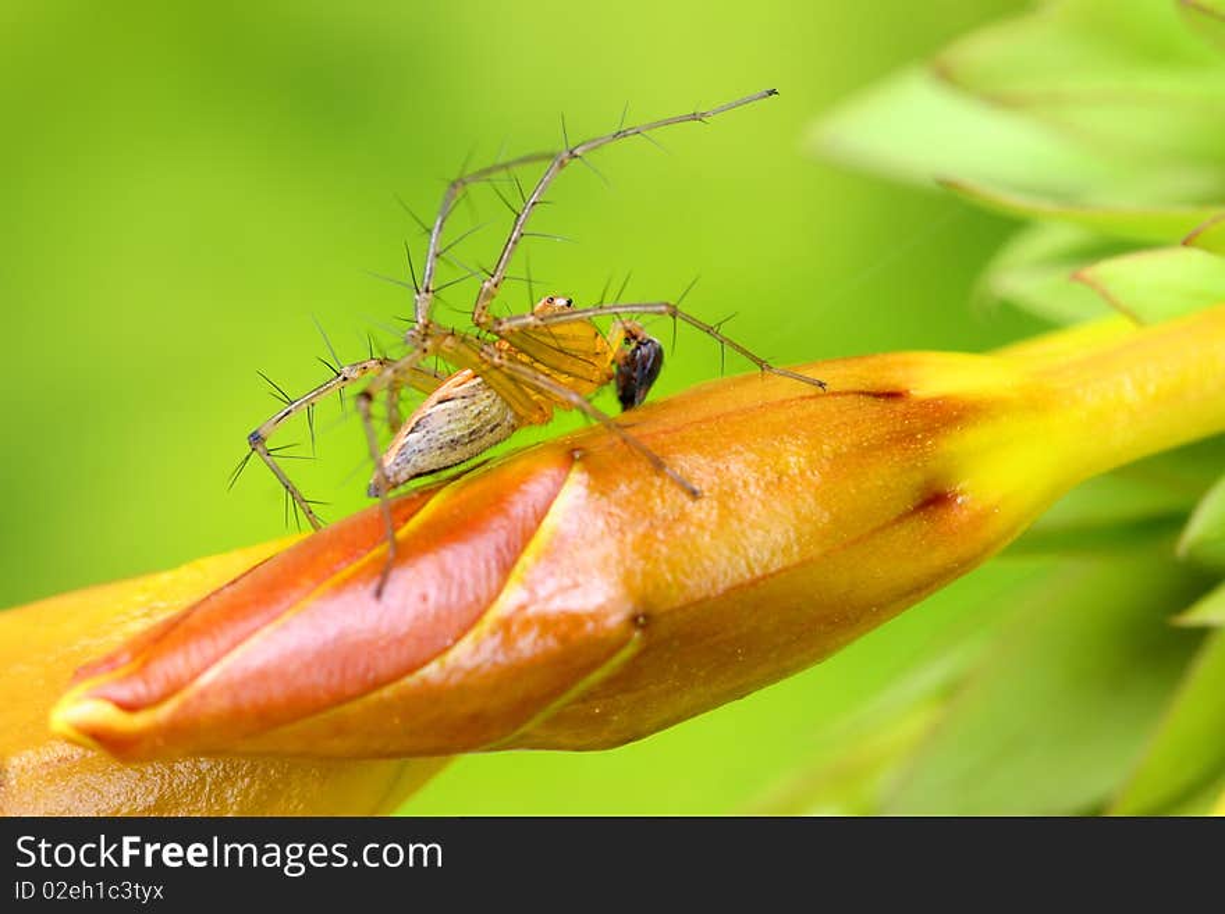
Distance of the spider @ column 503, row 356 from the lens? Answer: Its depth is about 5.5 centimeters.
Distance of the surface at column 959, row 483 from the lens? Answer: Its depth is about 4.9 centimeters.
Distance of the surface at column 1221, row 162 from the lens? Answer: Its depth is about 6.0 centimeters.
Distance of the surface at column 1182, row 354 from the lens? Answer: Its depth is about 5.2 centimeters.
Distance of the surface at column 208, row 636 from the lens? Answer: Its depth is about 4.5 centimeters.
